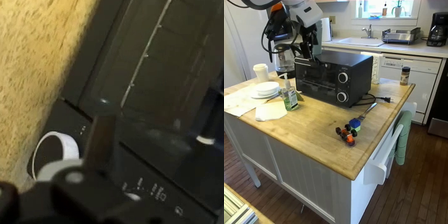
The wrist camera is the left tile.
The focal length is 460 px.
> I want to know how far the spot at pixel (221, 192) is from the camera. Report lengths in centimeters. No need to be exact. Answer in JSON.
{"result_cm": 26}
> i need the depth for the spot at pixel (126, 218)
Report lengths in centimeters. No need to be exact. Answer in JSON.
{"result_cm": 9}
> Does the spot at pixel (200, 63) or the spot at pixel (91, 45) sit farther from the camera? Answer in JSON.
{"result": "spot at pixel (91, 45)"}
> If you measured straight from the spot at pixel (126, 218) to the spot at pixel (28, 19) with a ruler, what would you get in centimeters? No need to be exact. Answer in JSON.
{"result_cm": 31}
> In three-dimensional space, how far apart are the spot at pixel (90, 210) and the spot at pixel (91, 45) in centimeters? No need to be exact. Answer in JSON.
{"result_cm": 28}
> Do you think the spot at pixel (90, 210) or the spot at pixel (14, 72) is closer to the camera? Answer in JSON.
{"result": "spot at pixel (90, 210)"}
